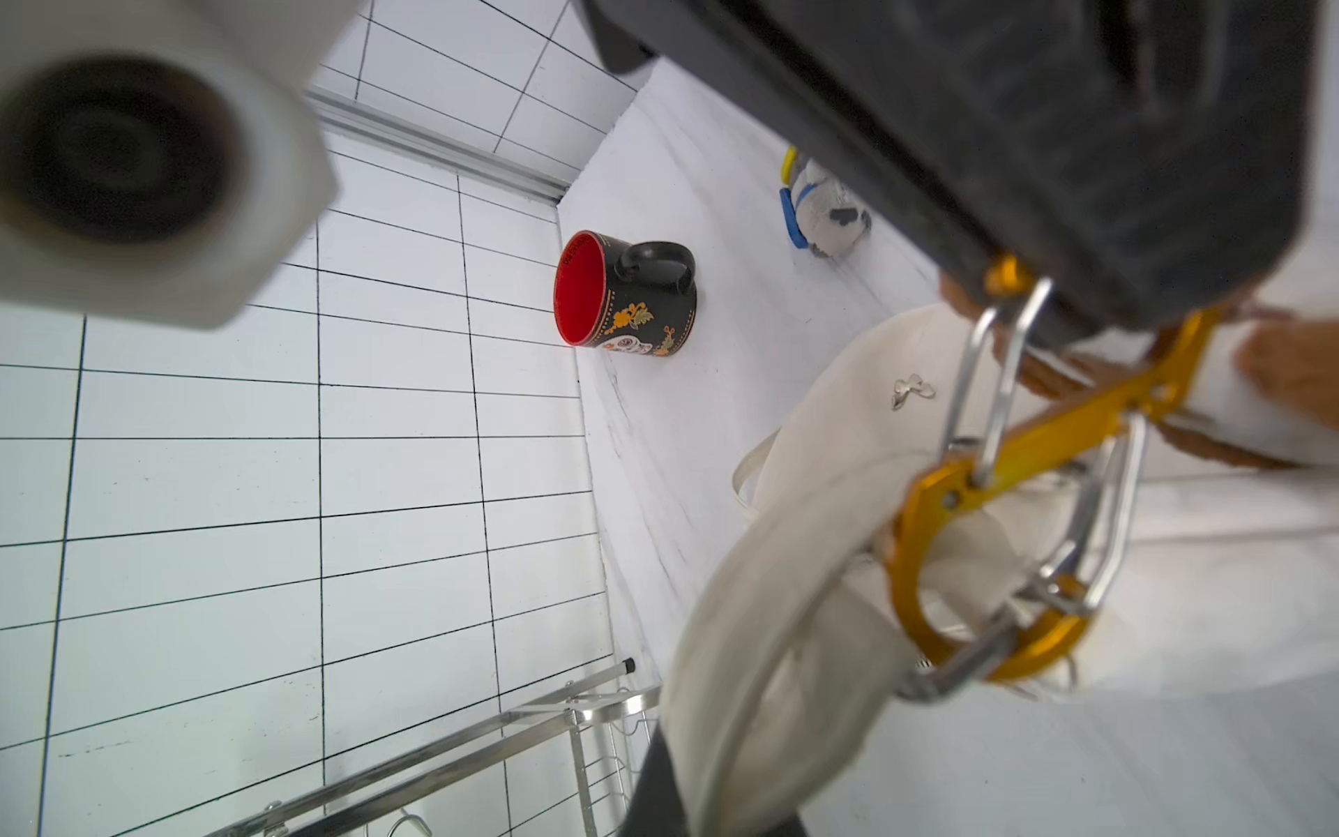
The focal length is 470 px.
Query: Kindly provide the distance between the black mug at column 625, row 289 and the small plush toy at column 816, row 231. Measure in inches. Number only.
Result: 6.6
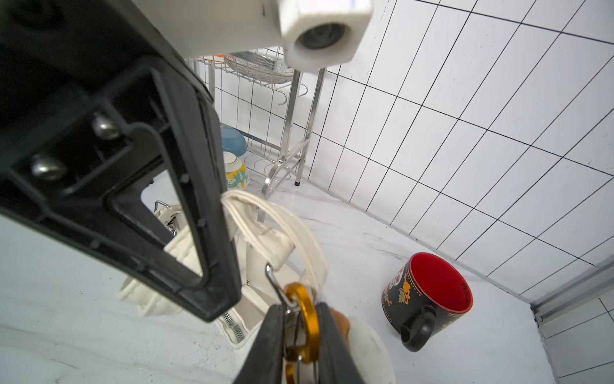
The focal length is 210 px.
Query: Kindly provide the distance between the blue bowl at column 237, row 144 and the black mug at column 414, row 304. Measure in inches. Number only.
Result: 20.7
